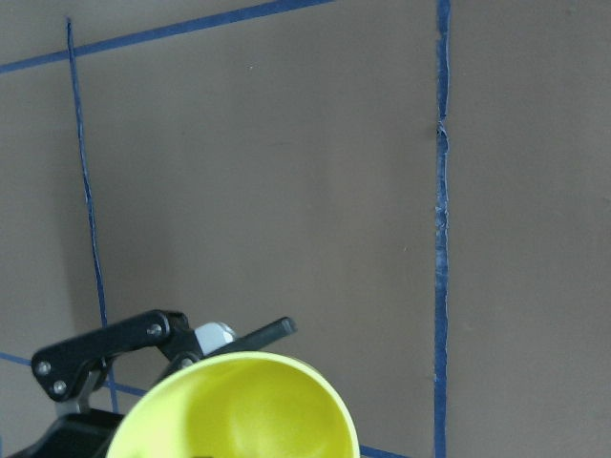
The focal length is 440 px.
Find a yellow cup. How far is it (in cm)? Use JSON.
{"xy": [246, 405], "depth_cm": 19.3}
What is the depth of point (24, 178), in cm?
55.9
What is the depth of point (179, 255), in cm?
46.6
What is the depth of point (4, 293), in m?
0.62
